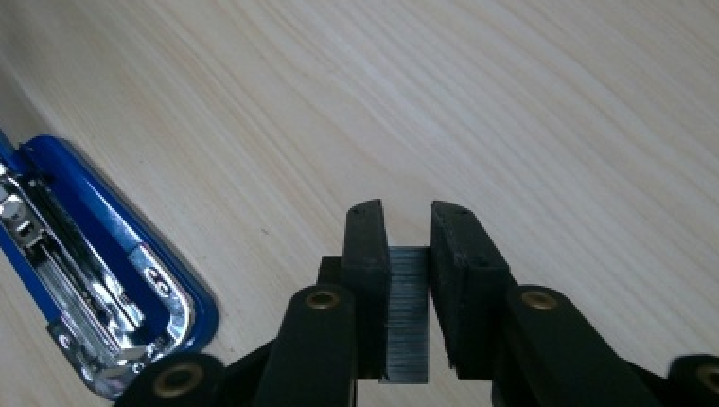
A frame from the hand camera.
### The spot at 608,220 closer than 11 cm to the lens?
no

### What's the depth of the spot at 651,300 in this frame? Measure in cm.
17.4 cm

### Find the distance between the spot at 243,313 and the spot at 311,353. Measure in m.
0.138 m

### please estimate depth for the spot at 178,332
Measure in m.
0.170 m

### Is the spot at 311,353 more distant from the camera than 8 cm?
no

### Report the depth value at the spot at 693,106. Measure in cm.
19.4 cm

